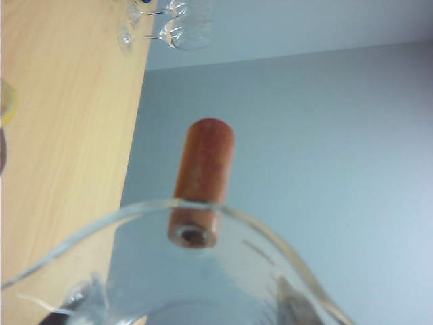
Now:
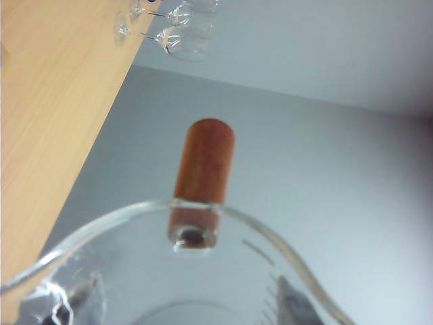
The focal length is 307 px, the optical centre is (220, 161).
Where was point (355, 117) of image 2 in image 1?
[390, 56]
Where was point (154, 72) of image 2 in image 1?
[173, 71]
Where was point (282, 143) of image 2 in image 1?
[317, 106]
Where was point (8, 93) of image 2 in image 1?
[36, 127]
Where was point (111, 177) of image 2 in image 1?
[160, 182]
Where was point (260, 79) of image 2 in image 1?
[278, 47]
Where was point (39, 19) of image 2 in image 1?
[44, 51]
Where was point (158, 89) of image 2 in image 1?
[181, 86]
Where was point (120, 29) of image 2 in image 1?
[124, 38]
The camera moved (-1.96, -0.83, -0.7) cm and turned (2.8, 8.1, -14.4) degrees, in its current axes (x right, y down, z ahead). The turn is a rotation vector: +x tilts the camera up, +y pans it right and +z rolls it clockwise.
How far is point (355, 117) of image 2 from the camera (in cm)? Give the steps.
Same point in image 1: (390, 56)
Lens distortion: small
Without the rotation = (390, 56) rotated by (-2.8, -8.1, 14.4) degrees = (353, 115)
Parallax in x = 353 − 355 = -2 px, too small to triangulate
Estimated depth ≈ 236.3 cm
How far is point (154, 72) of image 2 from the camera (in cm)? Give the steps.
Same point in image 1: (173, 71)
Lens distortion: small
Without the rotation = (173, 71) rotated by (-2.8, -8.1, 14.4) degrees = (151, 70)
Parallax in x = 151 − 154 = -3 px, too small to triangulate
Estimated depth ≈ 245.2 cm
